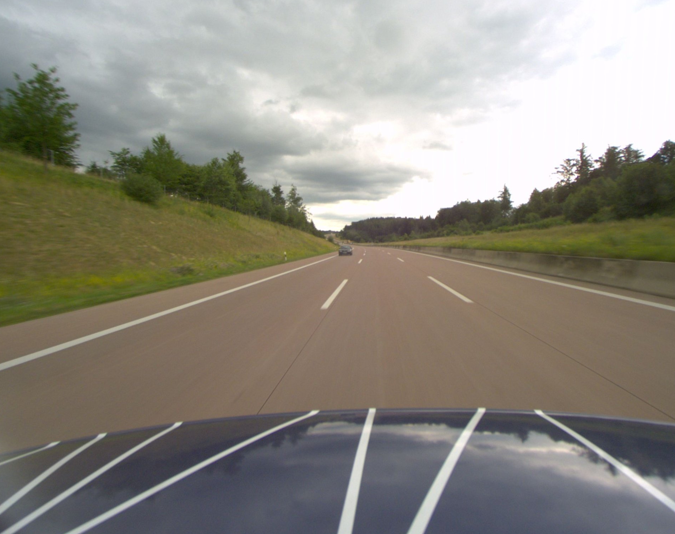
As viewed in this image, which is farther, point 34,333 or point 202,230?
point 202,230

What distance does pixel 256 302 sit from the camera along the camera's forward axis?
1002 centimetres

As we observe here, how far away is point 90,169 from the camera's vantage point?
42118 millimetres

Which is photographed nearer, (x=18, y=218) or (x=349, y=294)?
(x=349, y=294)

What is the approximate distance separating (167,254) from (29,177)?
34.5ft

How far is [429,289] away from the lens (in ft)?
35.5

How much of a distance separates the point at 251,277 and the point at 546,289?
13719 millimetres

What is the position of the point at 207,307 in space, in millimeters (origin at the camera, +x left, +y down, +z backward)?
(3557, 1102, -9659)

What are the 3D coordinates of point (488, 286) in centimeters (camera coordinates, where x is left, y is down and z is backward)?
(-529, 68, -1073)

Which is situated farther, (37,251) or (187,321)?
(37,251)

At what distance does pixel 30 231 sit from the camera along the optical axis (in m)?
17.0

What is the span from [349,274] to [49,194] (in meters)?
21.0

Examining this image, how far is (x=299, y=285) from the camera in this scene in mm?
13570

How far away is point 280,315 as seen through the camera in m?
8.03

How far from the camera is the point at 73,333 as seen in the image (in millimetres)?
7506

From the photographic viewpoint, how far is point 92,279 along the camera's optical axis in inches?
616

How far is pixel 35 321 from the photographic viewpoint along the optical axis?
8.82 meters

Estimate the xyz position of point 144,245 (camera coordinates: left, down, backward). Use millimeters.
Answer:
(12419, -1489, -22703)

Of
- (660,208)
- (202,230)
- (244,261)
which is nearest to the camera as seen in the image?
(244,261)

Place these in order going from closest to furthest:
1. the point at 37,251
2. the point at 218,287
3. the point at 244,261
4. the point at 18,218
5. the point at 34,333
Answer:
the point at 34,333
the point at 218,287
the point at 37,251
the point at 18,218
the point at 244,261

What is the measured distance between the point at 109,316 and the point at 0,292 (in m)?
4.40

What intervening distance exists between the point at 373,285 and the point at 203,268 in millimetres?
13419

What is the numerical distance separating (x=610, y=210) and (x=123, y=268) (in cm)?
8028
